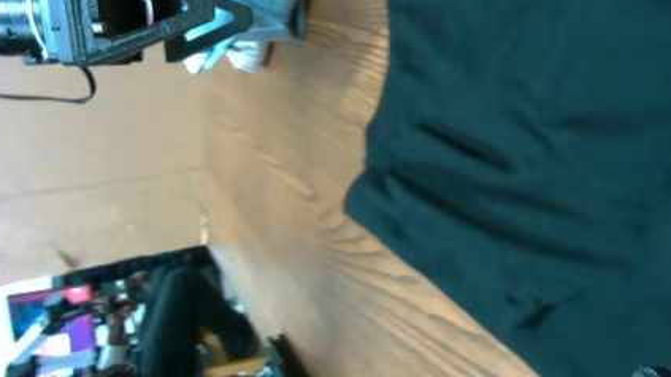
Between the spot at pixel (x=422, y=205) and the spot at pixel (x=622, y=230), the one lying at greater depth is the spot at pixel (x=422, y=205).
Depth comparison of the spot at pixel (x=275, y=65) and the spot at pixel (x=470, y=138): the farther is the spot at pixel (x=275, y=65).
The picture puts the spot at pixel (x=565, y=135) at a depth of 22 centimetres.
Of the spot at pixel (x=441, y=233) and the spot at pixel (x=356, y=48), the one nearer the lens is the spot at pixel (x=441, y=233).
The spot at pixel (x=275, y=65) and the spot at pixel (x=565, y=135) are 42 centimetres apart.
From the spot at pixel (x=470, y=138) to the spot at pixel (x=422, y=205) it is 5 centimetres.
